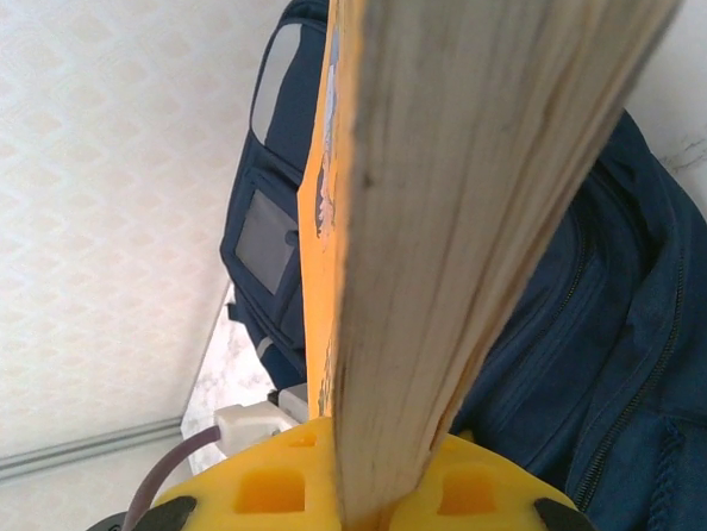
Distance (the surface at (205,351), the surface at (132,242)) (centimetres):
29
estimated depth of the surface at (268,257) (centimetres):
45
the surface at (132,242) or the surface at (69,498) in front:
surface at (132,242)
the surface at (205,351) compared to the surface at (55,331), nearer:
surface at (55,331)
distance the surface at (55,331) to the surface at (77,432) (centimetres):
33
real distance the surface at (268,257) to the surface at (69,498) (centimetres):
73
